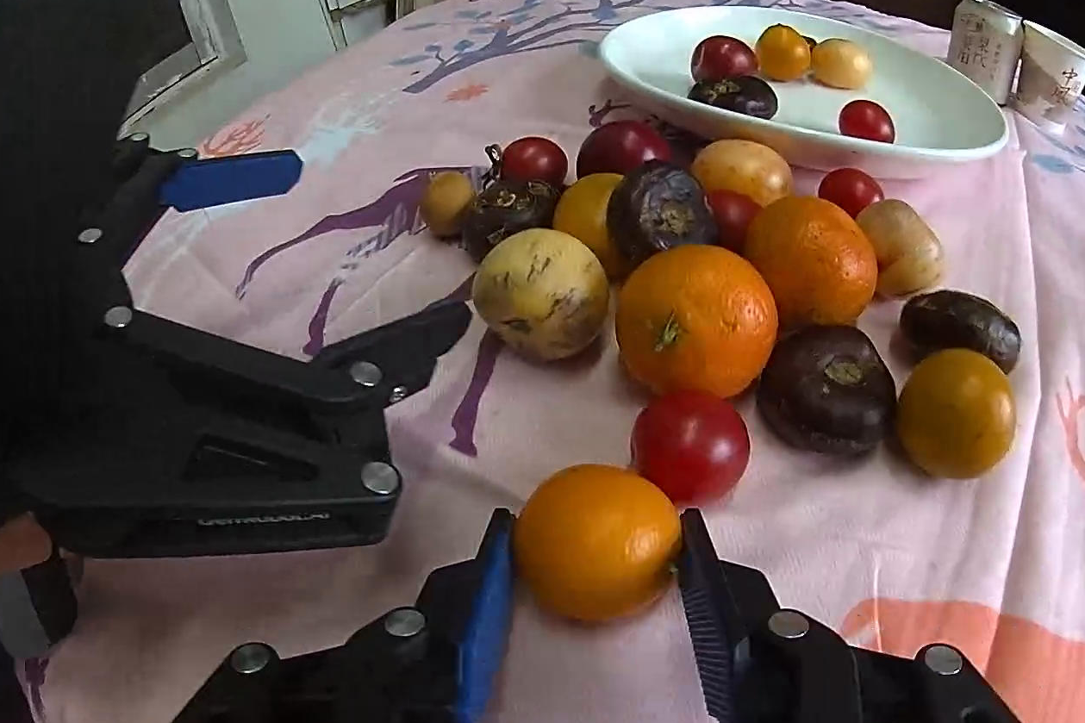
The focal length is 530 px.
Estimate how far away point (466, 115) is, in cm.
29.7
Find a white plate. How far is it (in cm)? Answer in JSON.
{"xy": [947, 119], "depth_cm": 25.6}
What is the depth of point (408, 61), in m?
0.39
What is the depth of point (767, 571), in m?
0.12
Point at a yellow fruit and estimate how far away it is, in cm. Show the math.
Pixel: (597, 535)
Endpoints: (515, 523), (673, 562)
Size in pixels = sqrt((673 - 515)**2 + (562 - 523)**2) = 163 px
True size ~ 3.5 cm
Depth = focal length * true size / size in pixels = 530 * 3.5 / 163 = 11.4 cm
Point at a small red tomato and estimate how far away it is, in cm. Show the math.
Pixel: (689, 442)
Endpoints: (647, 407), (736, 482)
Size in pixels = sqrt((736 - 647)**2 + (482 - 407)**2) = 116 px
True size ~ 2.9 cm
Depth = focal length * true size / size in pixels = 530 * 2.9 / 116 = 13.2 cm
